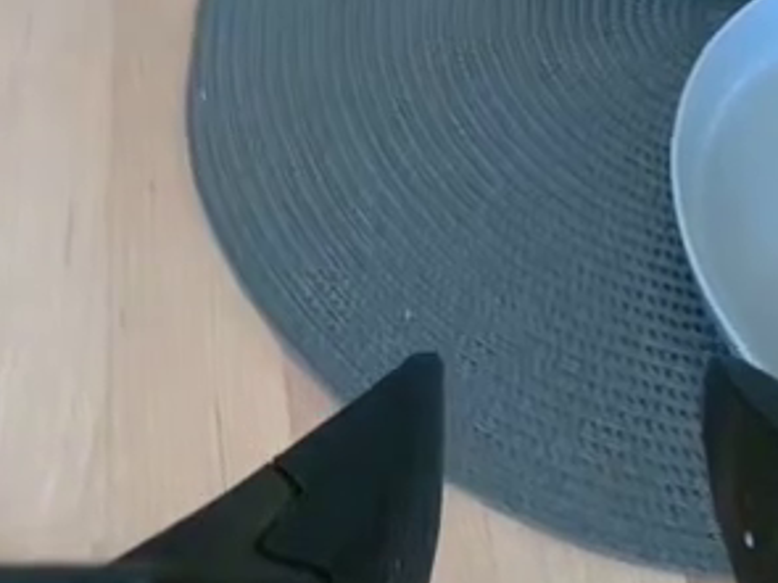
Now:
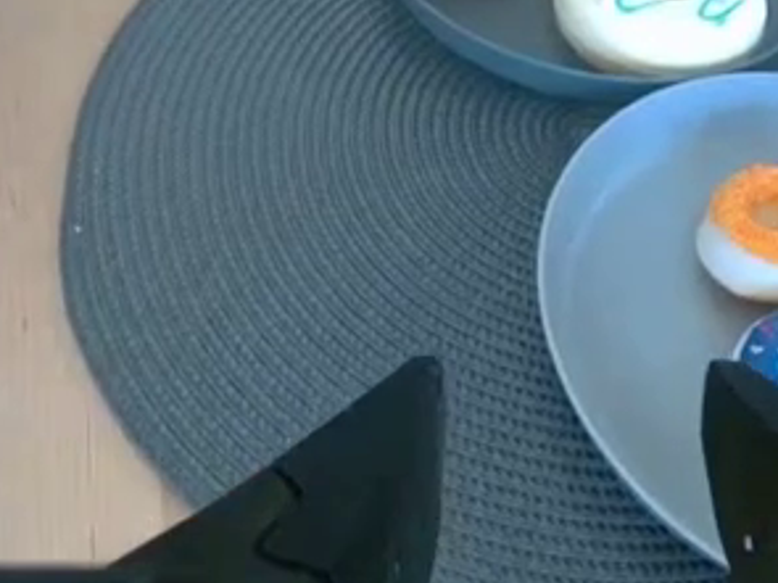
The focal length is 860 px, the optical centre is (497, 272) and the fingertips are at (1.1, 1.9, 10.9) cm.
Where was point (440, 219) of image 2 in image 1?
[568, 98]
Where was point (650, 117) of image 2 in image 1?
out of view
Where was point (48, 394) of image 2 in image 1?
[176, 253]
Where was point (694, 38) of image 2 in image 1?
out of view
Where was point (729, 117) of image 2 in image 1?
out of view
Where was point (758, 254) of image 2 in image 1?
out of view
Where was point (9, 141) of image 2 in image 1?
[138, 6]
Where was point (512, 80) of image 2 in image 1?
out of view
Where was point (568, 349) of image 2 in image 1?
[700, 242]
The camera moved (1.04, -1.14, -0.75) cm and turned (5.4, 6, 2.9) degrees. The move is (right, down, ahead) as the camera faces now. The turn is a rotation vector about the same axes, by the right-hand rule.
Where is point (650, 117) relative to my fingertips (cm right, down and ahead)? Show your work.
Match in image 1: out of view, so can't triangulate
Depth ≈ 30.1 cm
Right of the camera = (x - centre x) · depth / focal length = (650 - 497) · 30.1 / 860 = 5.4 cm
Down from the camera = (y - centre y) · depth / focal length = (117 - 272) · 30.1 / 860 = -5.4 cm
Offset = (right, down, depth) - fingertips = (5.4, -5.4, 30.1) - (1.1, 1.9, 10.9) = (4.3, -7.3, 19.2) cm
Between the fingers? no
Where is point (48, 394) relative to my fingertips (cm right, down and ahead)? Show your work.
Match in image 1: (176, 253)
Lens distortion: small
With the camera's turn undone = (176, 253) rotated by (-5.4, -6, -2.9) degrees = (69, 355)
Disparity in y = 355 - 394 = -39 px
Pixels from centre = 355 - 272 = 83 px
Depth = (focal length · move down - pixels from centre · move ahead) / disparity = (860 · (-1.14) - 83 · (-0.75)) / (-39) = (-980.4 - (-62.25)) / (-39) = -918.15 / (-39) = 23.5 cm
Right of the camera = (x - centre x) · depth / focal length = (48 - 497) · 23.5 / 860 = -12.3 cm
Down from the camera = (y - centre y) · depth / focal length = (394 - 272) · 23.5 / 860 = 3.3 cm
Offset = (right, down, depth) - fingertips = (-12.3, 3.3, 23.5) - (1.1, 1.9, 10.9) = (-13.4, 1.4, 12.6) cm
Between the fingers? no
